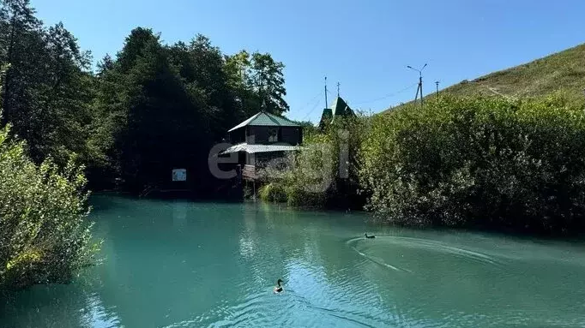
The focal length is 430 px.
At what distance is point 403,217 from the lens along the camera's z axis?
18405mm

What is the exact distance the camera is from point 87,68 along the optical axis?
129 feet

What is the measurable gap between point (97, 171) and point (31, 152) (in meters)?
8.21

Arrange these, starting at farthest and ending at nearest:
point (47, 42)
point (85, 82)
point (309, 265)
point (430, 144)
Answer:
point (85, 82), point (47, 42), point (430, 144), point (309, 265)

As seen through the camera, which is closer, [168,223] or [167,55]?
[168,223]

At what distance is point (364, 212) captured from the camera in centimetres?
2224

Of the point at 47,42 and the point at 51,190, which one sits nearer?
the point at 51,190

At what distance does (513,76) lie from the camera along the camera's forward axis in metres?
48.9

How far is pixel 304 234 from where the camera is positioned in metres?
17.5

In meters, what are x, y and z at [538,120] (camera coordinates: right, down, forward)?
(9.19, -1.65, 16.31)

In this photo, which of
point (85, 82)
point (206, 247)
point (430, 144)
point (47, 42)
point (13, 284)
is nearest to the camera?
point (13, 284)

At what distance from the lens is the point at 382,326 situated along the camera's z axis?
802cm

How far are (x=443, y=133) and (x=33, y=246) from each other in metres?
15.2

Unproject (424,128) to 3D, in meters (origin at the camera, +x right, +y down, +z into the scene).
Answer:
(5.65, -1.52, 18.56)

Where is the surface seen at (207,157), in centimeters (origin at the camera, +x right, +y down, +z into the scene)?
(-734, -60, 3651)

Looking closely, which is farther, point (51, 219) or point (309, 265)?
point (309, 265)

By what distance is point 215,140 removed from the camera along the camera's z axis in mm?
40094

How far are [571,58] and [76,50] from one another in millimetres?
49473

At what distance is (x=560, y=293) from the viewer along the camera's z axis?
31.4 ft

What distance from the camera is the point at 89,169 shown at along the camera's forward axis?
37.2 meters

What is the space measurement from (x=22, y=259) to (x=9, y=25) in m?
27.0

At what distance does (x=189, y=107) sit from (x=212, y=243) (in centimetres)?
2177

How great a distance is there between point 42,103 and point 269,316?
29.4 m
